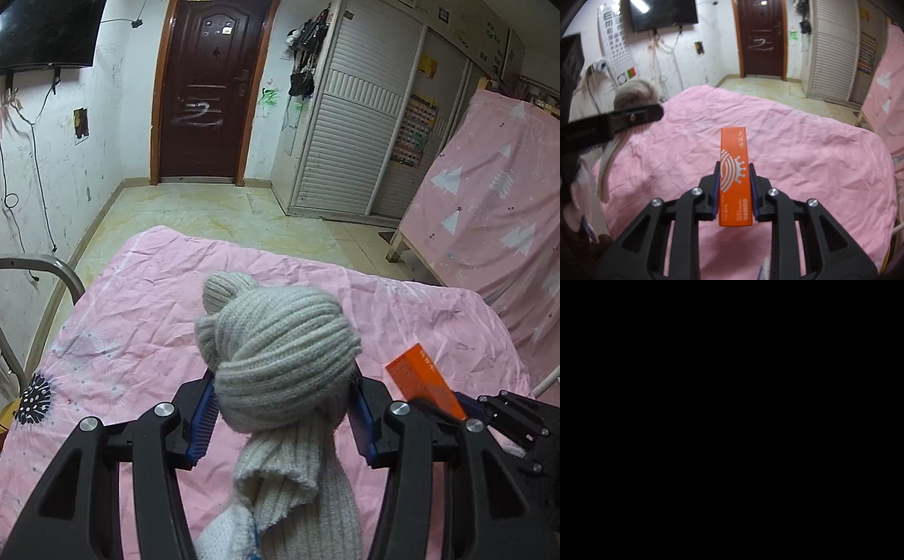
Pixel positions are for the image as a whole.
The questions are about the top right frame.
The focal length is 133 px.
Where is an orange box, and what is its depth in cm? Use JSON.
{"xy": [734, 178], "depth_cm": 9.5}
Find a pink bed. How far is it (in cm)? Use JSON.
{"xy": [807, 155], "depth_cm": 16.8}
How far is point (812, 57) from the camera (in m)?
1.31
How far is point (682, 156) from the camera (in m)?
0.19
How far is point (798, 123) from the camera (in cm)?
21.6
